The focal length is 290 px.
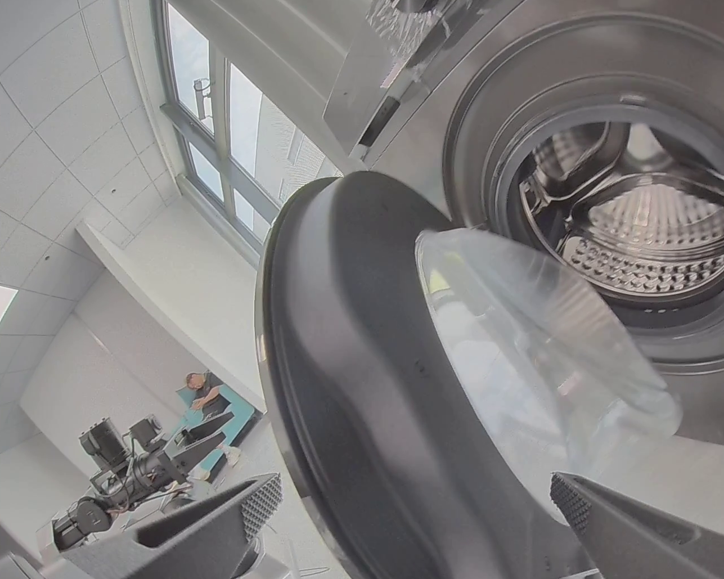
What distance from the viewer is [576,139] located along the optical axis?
0.433m

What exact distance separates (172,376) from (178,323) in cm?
95.6

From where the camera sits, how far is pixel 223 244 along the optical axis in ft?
12.630

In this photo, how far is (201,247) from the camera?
3.686m

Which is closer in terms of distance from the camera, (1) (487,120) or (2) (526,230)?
(1) (487,120)

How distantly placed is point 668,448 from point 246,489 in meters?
0.698

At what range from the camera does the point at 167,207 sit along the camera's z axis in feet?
11.980

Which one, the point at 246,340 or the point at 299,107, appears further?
the point at 246,340

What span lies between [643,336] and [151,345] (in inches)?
167.75

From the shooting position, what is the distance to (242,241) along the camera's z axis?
3865mm

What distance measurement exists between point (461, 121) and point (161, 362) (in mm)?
4109

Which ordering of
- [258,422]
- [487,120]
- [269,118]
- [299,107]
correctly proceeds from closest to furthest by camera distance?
[487,120] < [299,107] < [269,118] < [258,422]

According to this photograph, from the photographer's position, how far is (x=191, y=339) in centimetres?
280.9

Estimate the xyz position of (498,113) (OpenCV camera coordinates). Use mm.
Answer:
(128, -181, 252)

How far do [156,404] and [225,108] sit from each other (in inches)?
131.66

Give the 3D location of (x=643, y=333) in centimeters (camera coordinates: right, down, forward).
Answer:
(36.8, 4.8, 27.3)

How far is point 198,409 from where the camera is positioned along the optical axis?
3215mm

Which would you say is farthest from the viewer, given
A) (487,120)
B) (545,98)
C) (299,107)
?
(299,107)

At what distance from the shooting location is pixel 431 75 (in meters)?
0.267

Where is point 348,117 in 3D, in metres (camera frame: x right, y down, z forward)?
(-0.027, -0.254, 0.411)

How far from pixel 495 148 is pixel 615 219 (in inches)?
15.91

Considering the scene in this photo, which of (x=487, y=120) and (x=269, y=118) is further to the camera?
(x=269, y=118)

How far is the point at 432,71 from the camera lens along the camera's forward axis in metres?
0.263
